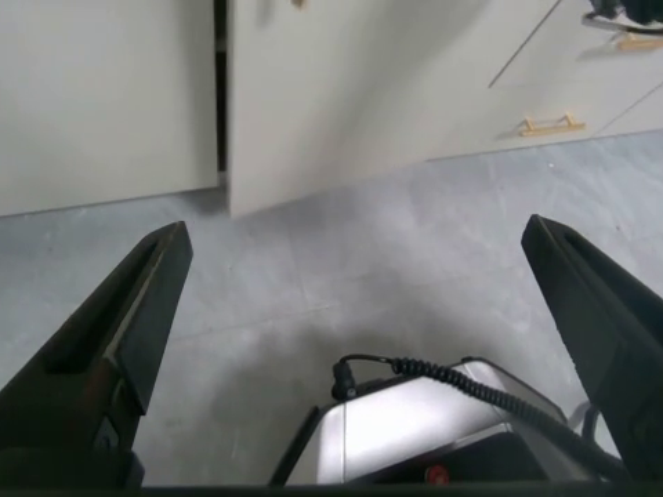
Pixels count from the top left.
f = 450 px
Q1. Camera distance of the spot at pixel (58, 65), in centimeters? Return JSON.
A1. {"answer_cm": 44.6}

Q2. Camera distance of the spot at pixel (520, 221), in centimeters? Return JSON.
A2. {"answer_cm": 103.7}

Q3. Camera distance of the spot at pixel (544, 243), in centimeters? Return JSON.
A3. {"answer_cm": 10.9}

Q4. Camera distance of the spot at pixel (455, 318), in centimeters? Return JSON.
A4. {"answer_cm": 90.0}

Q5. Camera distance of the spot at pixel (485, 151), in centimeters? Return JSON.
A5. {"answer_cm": 94.8}

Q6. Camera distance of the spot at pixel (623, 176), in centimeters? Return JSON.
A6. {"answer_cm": 116.8}

